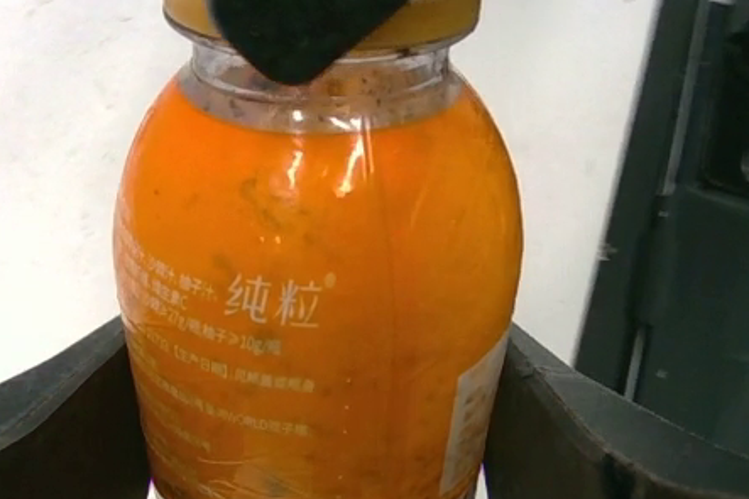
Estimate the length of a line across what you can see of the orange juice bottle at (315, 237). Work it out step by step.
Real size ≈ 5.5 cm
Edge pixels: (115, 212), (521, 263)
Size in the image = √((521 - 115)² + (263 - 212)²) = 409 px
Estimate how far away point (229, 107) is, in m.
0.085
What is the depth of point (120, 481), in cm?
11.6
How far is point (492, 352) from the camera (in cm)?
10.3
